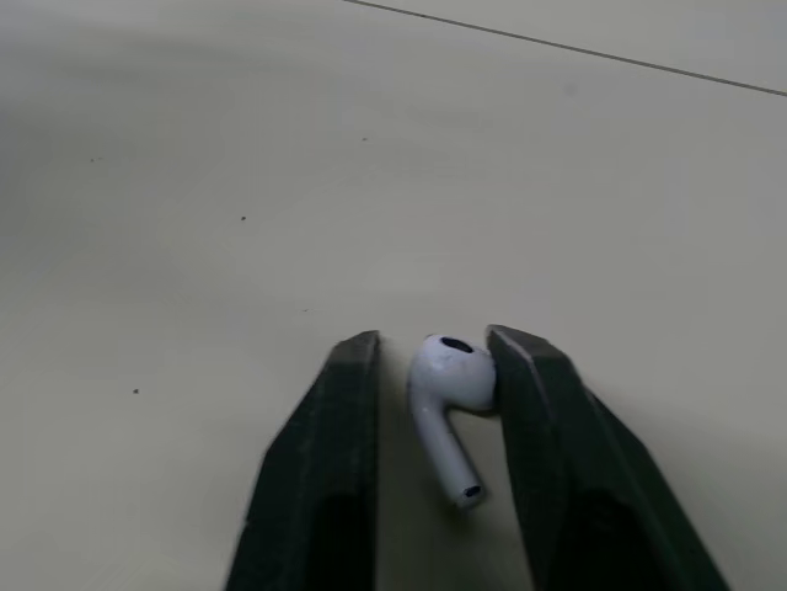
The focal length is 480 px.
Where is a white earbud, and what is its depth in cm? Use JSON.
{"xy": [450, 394], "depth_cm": 9.0}
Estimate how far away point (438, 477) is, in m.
0.085
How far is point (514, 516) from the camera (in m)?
0.081
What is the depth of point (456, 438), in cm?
8.7
